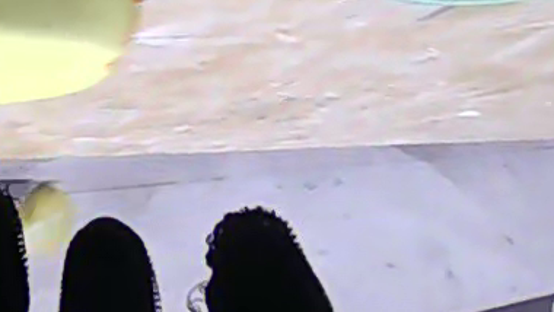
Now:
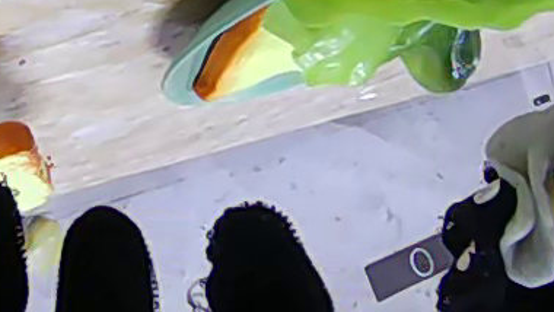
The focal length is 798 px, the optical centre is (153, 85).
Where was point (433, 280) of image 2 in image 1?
out of view
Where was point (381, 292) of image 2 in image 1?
out of view
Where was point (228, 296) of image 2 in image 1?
on the gripper
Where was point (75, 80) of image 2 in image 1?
out of view
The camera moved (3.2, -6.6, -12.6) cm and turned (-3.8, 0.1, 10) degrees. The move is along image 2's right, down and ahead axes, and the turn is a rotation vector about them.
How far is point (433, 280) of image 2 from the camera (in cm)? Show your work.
Match in image 1: out of view, so can't triangulate
Depth by eye ≈ 80.9 cm
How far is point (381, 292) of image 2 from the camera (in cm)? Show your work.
Match in image 1: out of view, so can't triangulate
Depth by eye ≈ 77.1 cm
